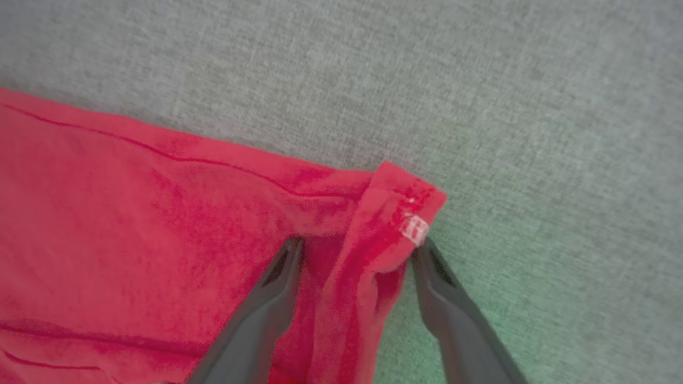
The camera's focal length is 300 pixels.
Prompt: Distance of the surface at x=296, y=152 from the lens? In centimetres, please.
Response: 9.1cm

Prompt: How far from the camera would you say the surface at x=167, y=334 is? In centimetres, please.
Response: 9.8cm

Prompt: Roughly how far is the surface at x=79, y=3 from the surface at x=296, y=152 in the actual scene? In centimetres, please.
Response: 8.7cm

Prompt: Find the distance between the surface at x=288, y=360 and the camera. In centimetres, please.
Response: 9.6cm

Prompt: Judge whether the surface at x=212, y=134 lies more than 5.1cm away from the camera. Return a boolean.
Response: true

Prompt: What's the range from the camera to the surface at x=126, y=187? In centimetres, please.
Response: 9.5cm

